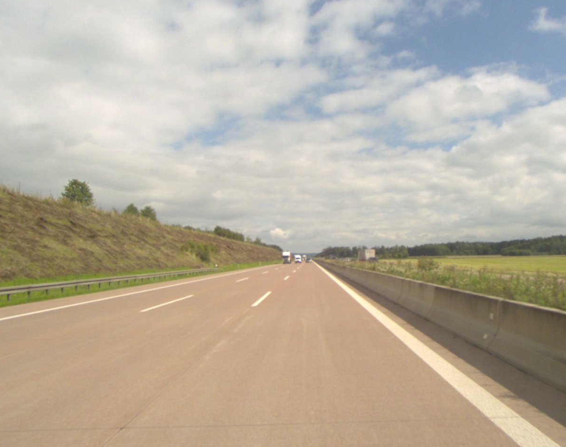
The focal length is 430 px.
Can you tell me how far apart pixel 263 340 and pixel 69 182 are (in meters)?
64.8

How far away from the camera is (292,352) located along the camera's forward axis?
7.42 metres

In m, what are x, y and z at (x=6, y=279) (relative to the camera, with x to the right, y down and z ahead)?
(-15.51, 3.22, 24.96)

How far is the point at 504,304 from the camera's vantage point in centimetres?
661

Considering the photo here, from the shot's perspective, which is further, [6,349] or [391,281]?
[391,281]

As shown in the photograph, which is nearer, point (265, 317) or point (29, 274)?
point (265, 317)

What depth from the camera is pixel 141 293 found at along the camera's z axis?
23167mm

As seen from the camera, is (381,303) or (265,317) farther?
(381,303)

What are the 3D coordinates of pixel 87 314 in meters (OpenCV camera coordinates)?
(-6.47, 3.08, 14.48)

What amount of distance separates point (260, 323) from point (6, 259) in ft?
76.8

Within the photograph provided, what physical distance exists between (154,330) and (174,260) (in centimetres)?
4885

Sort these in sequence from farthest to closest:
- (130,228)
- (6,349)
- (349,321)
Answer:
(130,228)
(349,321)
(6,349)

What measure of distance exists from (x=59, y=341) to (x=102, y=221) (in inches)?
1912

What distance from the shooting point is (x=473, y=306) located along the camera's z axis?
737 cm

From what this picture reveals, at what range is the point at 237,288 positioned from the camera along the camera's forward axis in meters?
24.2

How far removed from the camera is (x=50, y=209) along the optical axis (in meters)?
44.8

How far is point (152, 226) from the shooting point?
245ft

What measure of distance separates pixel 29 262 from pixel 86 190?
129 ft

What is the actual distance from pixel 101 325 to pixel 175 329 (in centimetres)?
268

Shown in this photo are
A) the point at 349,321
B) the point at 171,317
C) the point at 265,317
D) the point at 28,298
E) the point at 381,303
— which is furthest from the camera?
the point at 28,298

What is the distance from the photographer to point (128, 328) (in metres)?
11.1

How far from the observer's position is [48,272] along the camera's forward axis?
29.5m

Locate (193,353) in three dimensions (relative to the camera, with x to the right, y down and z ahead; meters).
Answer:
(-1.60, 2.38, 7.73)
